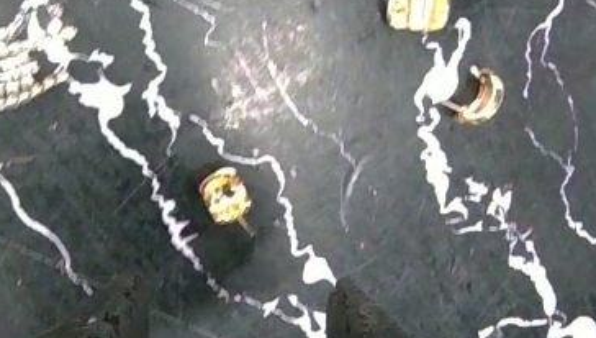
From the camera's point of view, is the spot at pixel (x=482, y=178) more than 3 in away?
A) No B) Yes
-> B
Estimate the distance that separates the spot at pixel (x=482, y=178) and the spot at pixel (x=298, y=66).
A) 4.8 in B) 2.4 in C) 1.2 in D) 9.8 in
-> B
How far back from the lens is the spot at pixel (x=470, y=225)?
A) 4.6 in B) 7.6 in
-> B
distance camera the spot at pixel (x=262, y=214)
A) 6.9 in B) 26.3 in C) 13.4 in D) 51.5 in
-> A
What's the depth to the spot at pixel (x=475, y=30)?
A) 7.0 in B) 13.9 in
-> A
How far away does the spot at pixel (x=361, y=255) sit from the point where this was shot?
A) 7.3 in B) 3.7 in
-> A
Let me know the depth of the spot at pixel (x=298, y=66).
A) 6.5 in B) 3.1 in C) 1.5 in
-> A
How far does the camera sit from the spot at pixel (x=446, y=158)?
A) 7.3 in B) 10.8 in C) 23.7 in D) 16.0 in
-> A
